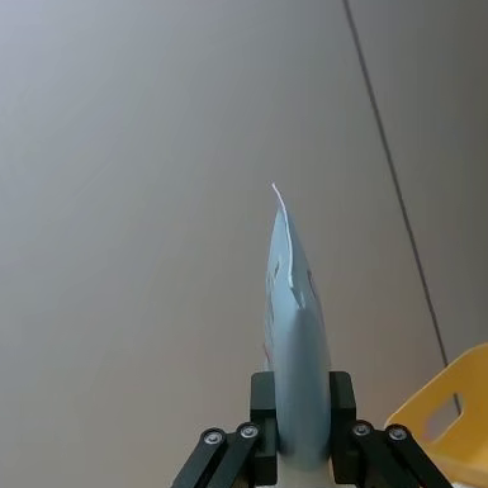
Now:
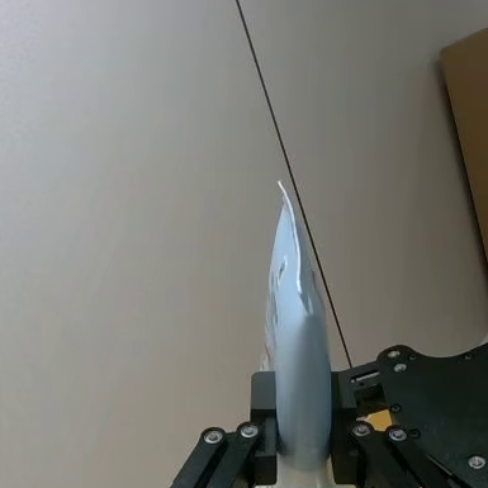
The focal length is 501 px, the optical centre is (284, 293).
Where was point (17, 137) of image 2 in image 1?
[118, 76]
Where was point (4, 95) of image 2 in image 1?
[107, 36]
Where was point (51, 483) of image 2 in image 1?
[147, 395]
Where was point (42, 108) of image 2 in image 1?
[140, 48]
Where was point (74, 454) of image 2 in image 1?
[167, 372]
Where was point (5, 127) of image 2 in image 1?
[108, 66]
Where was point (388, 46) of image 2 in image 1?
out of view
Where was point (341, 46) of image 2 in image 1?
out of view
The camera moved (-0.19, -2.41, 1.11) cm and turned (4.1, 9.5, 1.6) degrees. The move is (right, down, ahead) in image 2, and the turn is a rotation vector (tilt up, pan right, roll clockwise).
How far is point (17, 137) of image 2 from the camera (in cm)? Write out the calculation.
In image 1: (118, 76)
Lens distortion: small
With the camera's turn undone = (118, 76) rotated by (-4.1, -9.5, -1.6) degrees = (20, 109)
Shift in y = 109 − 137 = -28 px
Pixels from centre = 109 − 293 = -184 px
Depth = (focal length × move down − pixels from centre × move ahead) ÷ shift = (501 × (-2.41) − (-184) × 1.11) ÷ (-28) = (-1207.41 − (-204.24)) ÷ (-28) = -1003.17 ÷ (-28) = 35.8 cm
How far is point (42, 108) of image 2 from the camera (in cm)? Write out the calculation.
In image 1: (140, 48)
Lens distortion: small
With the camera's turn undone = (140, 48) rotated by (-4.1, -9.5, -1.6) degrees = (44, 82)
Shift in y = 82 − 108 = -26 px
Pixels from centre = 82 − 293 = -211 px
Depth = (focal length × move down − pixels from centre × move ahead) ÷ shift = (501 × (-2.41) − (-211) × 1.11) ÷ (-26) = (-1207.41 − (-234.21)) ÷ (-26) = -973.2 ÷ (-26) = 37.4 cm
